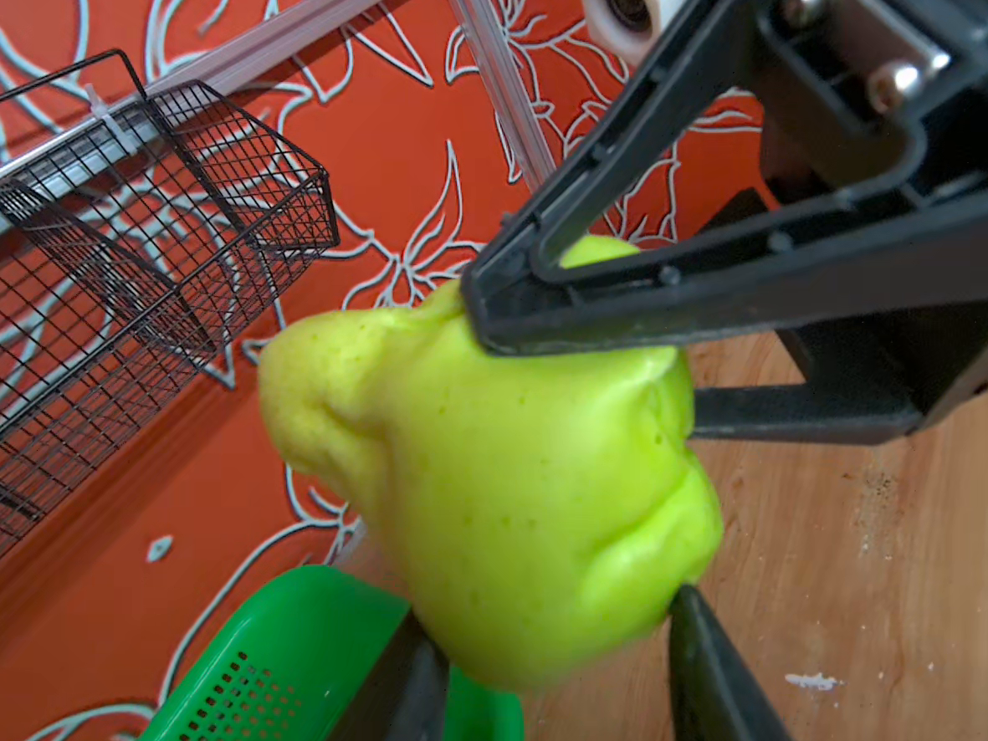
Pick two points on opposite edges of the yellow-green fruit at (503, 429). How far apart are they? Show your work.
Real size ≈ 6.2 cm
Edge pixels: (404, 309), (660, 619)
Size in pixels = sqrt((660 - 404)^2 + (619 - 309)^2) = 402 px
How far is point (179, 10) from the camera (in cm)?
44.6
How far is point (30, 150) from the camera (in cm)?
37.7
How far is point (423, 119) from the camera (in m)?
0.656
